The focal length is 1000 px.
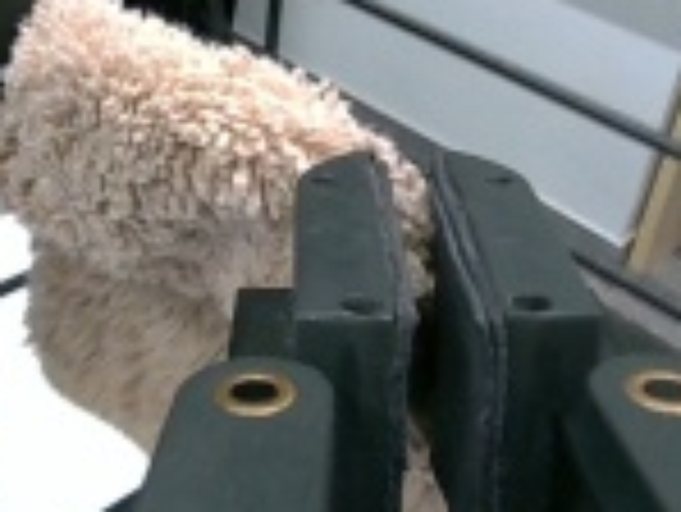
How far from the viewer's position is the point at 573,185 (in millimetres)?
1565

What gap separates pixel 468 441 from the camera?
87mm

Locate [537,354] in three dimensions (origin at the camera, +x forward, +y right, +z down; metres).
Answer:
(0.078, 0.015, 0.007)

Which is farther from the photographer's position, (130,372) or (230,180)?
(130,372)

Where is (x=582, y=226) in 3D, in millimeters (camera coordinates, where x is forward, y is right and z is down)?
(1585, 383, -50)

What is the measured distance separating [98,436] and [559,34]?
3.804ft

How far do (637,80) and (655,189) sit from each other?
0.170 meters

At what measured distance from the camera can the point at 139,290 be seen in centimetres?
15.9

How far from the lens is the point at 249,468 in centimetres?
6.3

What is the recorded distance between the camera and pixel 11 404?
478 mm

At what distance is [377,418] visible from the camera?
7.8cm

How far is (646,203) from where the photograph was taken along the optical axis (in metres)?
1.488

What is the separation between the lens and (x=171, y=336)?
157 mm

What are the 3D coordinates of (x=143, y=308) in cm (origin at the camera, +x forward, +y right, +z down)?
(16.0, -3.2, 0.8)

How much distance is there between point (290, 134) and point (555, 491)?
0.066 metres

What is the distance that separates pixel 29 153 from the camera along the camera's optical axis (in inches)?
6.20

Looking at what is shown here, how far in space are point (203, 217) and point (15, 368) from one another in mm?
389

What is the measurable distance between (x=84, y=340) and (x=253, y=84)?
0.054 metres

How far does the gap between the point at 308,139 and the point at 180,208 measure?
0.023 meters
